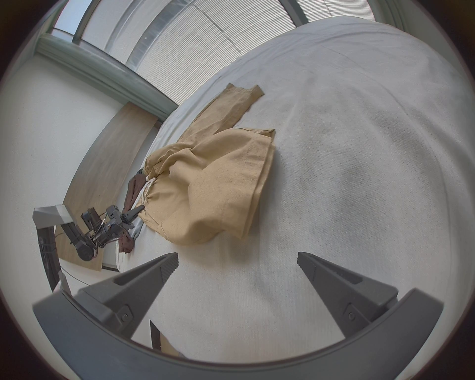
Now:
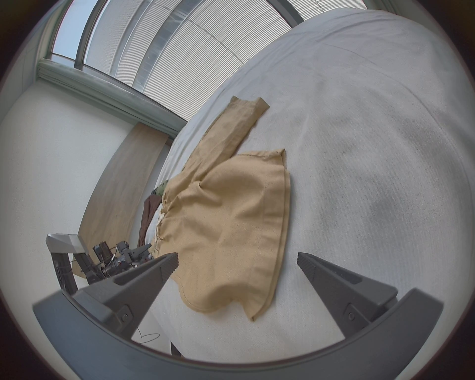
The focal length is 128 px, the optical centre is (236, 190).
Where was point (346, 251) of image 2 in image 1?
[322, 208]
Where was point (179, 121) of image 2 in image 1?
[170, 105]
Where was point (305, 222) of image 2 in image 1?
[287, 186]
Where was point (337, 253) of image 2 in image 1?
[314, 210]
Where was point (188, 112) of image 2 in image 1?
[180, 97]
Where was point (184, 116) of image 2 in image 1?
[176, 100]
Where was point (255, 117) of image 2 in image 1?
[250, 102]
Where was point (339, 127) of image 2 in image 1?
[321, 114]
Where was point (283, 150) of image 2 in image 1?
[273, 130]
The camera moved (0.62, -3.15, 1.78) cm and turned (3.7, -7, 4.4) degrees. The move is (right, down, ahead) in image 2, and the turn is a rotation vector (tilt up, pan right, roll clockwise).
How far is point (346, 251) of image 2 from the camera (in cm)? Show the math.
In image 1: (322, 208)
Lens distortion: too large to triangulate
Estimated depth ≈ 7.7 cm
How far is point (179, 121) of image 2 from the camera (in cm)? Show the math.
In image 1: (170, 105)
Lens distortion: too large to triangulate
Estimated depth ≈ 120.8 cm
